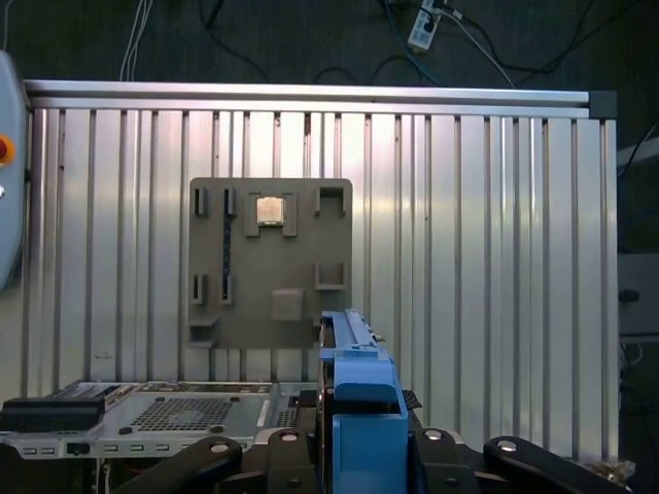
Is the point at column 284, row 253 in excess of 110 cm from the lens?

No

Would the point at column 258, row 51 be farther from the viewpoint than the point at column 30, row 122?

Yes

Any idea how far the point at column 30, row 122 is from the point at column 258, row 51? (Unit: centimetres)

Best guess: 100.9 cm.

Between the point at column 284, row 253 and the point at column 126, row 283, what's the distance? (Unit: centimetres)

The distance is about 20.9 cm.

Which object, the point at column 454, row 147 or the point at column 137, row 433, has more distance to the camera?

Farther: the point at column 454, row 147

How far off is the point at column 126, row 283 from whoever took this picture? (Unit: centimetres)

About 52.4 cm from the camera.

In this picture, how far from the camera is the point at column 485, row 226? (Unit: centimetres)

I'd say 54.1 cm.

